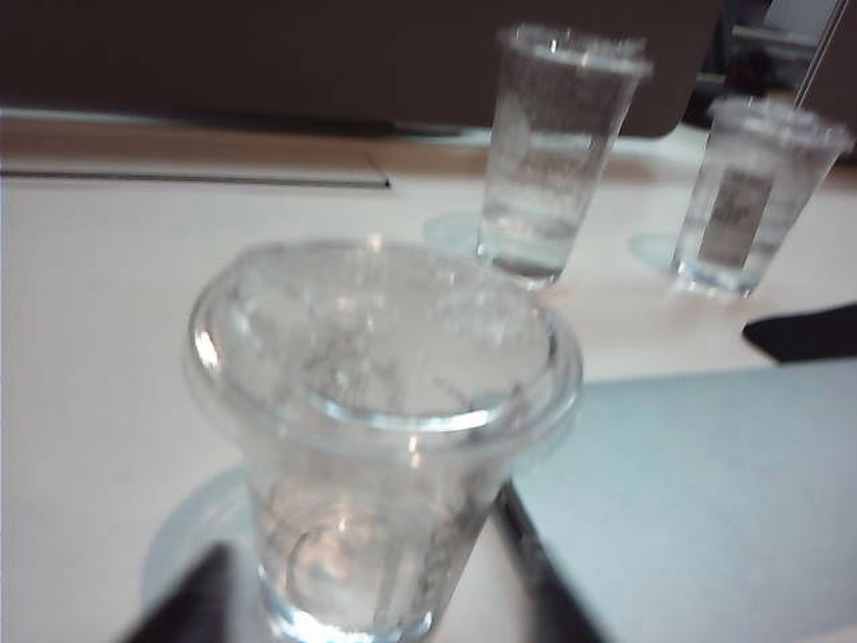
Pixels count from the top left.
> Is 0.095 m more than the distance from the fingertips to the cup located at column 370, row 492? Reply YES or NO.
YES
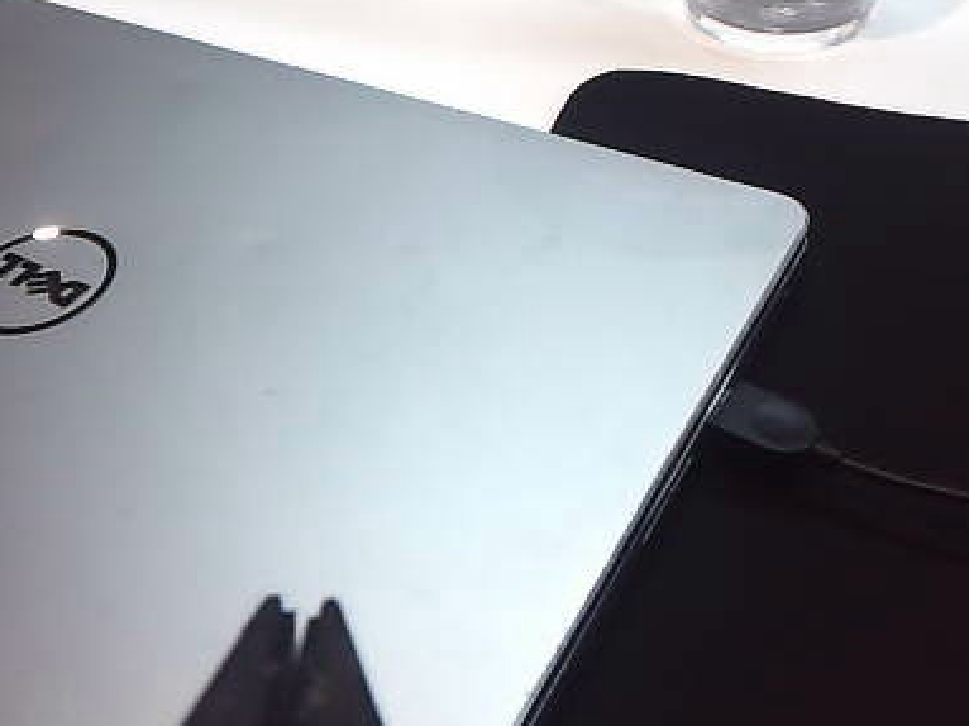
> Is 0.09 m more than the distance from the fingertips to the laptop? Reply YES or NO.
NO
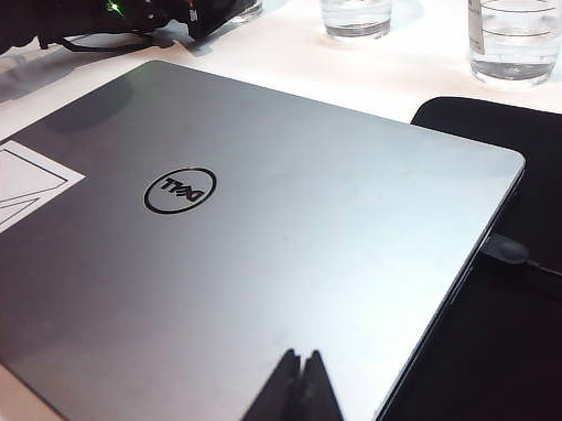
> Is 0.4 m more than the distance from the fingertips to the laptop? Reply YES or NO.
YES
